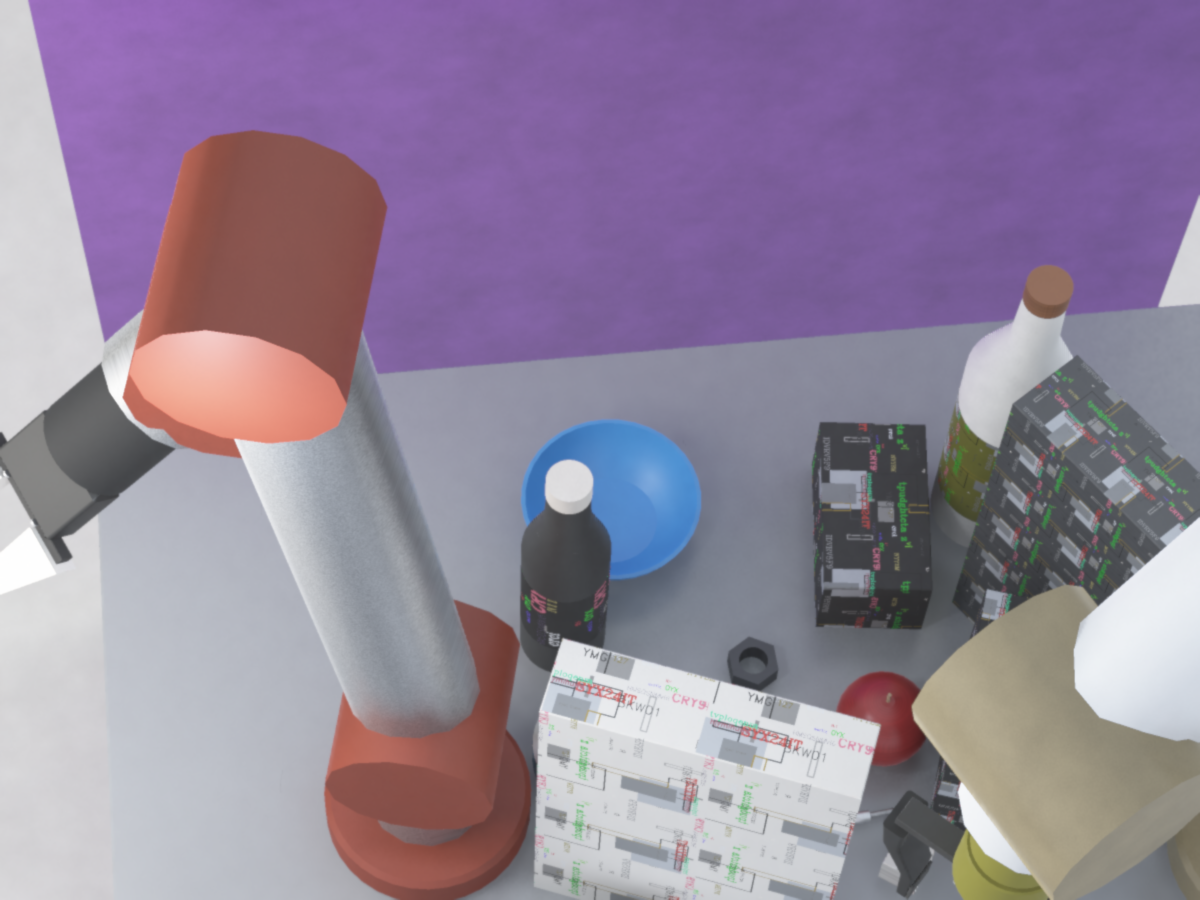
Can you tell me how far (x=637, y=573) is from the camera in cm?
210.5

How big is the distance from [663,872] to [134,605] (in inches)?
17.36

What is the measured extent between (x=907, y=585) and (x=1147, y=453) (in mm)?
255

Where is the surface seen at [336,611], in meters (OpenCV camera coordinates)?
(-0.149, 0.091, 1.704)

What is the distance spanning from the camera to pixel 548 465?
7.081 ft

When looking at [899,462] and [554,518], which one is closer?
[554,518]

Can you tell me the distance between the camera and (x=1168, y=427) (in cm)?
221.7

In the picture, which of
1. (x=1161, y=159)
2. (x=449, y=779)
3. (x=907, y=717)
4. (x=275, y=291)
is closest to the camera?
(x=275, y=291)

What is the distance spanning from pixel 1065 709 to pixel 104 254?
113.1cm

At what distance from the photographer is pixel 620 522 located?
2.162 meters

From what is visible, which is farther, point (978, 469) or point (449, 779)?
point (978, 469)

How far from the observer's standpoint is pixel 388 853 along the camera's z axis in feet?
6.574

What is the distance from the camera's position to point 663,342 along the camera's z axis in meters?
2.586

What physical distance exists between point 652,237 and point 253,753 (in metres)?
0.595

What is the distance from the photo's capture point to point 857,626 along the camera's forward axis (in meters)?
2.129

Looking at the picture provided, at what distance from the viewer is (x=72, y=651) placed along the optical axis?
9.528ft

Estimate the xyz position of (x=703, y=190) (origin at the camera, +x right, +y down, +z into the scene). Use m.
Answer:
(0.082, -0.205, 2.383)
